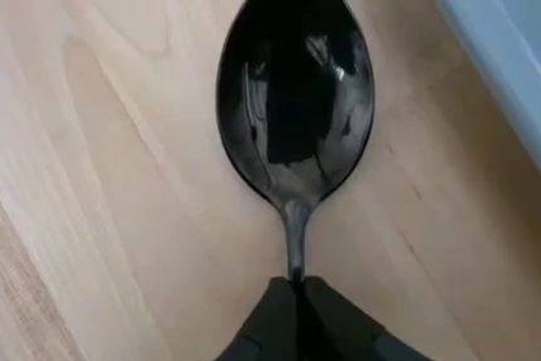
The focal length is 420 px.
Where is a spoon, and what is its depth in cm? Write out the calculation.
Pixel: (293, 84)
Edge pixels: (224, 142), (366, 142)
Span in the image = 366 - 224 = 142 px
Actual span ≈ 3.2 cm
Distance = focal length · actual span / span in the image = 420 · 3.2 / 142 = 9.5 cm
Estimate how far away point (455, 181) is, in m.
0.10
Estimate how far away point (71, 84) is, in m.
0.11
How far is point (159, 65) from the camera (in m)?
0.11
